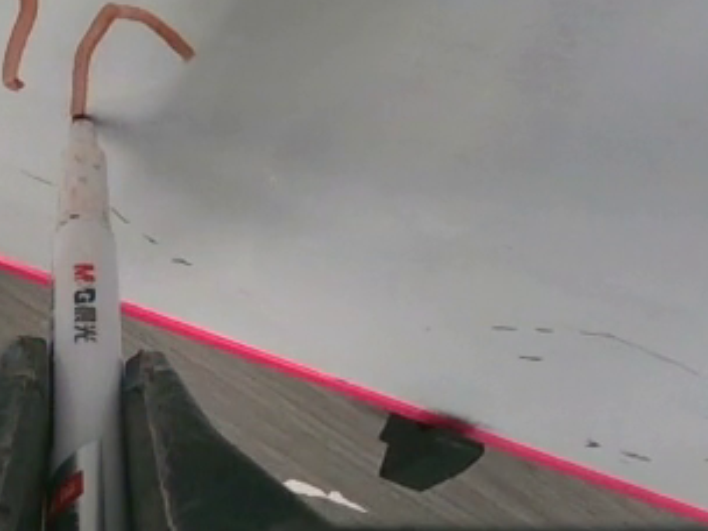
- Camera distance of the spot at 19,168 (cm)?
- 19.7 centimeters.
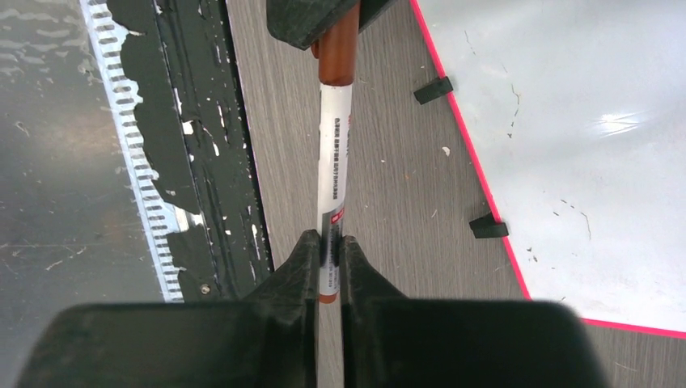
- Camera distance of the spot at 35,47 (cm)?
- 32.8 centimeters.
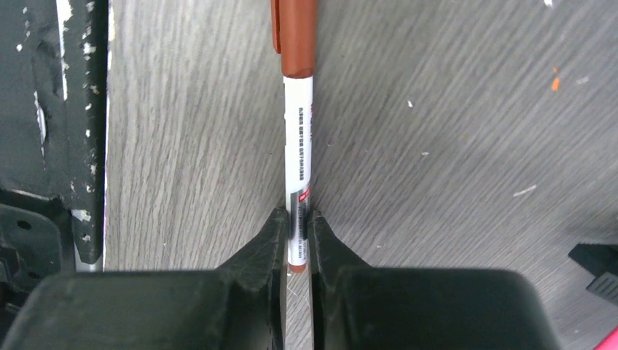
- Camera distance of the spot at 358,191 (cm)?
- 14.1 centimeters.
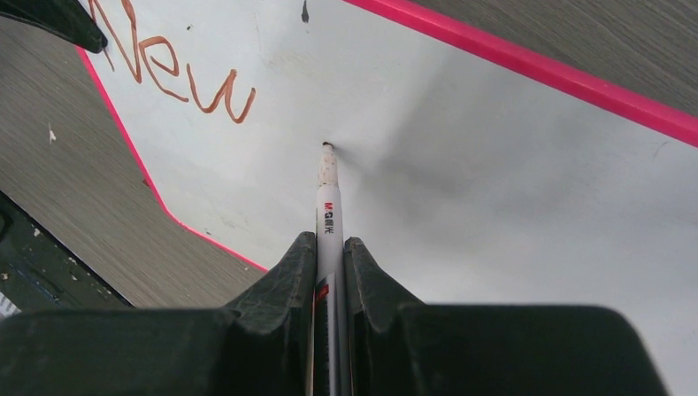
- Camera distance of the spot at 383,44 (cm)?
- 12.7 centimeters.
